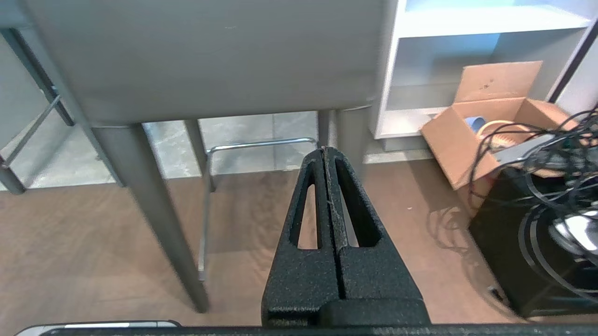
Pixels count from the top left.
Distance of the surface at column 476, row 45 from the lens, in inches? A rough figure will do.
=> 46
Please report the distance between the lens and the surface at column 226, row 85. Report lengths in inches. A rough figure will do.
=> 14
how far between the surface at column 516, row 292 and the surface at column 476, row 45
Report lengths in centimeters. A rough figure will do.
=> 94
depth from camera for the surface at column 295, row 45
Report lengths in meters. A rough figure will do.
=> 0.33
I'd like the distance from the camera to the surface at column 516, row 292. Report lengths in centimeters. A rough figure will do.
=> 68
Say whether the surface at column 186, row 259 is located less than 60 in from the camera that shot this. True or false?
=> true
